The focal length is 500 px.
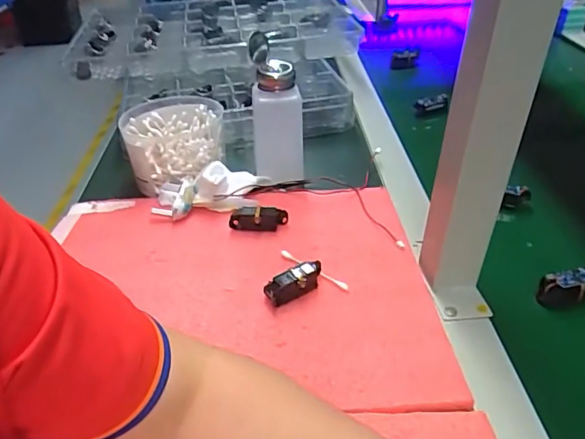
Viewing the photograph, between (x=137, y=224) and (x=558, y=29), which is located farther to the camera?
(x=558, y=29)

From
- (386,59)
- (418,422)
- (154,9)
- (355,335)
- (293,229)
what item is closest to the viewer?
(418,422)

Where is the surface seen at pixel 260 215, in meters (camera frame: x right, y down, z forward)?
(-0.031, -0.004, 0.474)

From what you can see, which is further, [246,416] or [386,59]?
[386,59]

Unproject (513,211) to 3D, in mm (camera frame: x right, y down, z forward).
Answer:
(230, -8, 539)

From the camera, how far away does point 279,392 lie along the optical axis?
0.907 feet

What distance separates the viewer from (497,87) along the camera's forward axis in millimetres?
329

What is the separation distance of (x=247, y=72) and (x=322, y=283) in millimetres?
429

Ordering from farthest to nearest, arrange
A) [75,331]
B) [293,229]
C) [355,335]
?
[293,229] > [355,335] > [75,331]

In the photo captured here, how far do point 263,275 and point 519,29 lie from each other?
26.1 cm

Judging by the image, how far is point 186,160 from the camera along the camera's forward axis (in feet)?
1.763

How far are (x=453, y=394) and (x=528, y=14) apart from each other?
241mm

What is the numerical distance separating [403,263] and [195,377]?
23.3 centimetres

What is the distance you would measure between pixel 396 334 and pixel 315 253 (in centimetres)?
11.6

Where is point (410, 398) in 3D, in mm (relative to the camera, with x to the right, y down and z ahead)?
(79, 120, 339)

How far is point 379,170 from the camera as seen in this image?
0.590 m

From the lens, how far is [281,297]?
0.403 m

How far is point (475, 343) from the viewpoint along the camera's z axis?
40.0cm

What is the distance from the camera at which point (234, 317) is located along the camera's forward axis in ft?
1.305

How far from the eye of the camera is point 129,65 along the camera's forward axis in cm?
72.2

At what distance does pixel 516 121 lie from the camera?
341 mm

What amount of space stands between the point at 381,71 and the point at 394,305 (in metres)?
0.792

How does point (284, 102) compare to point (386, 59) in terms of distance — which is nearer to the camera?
point (284, 102)
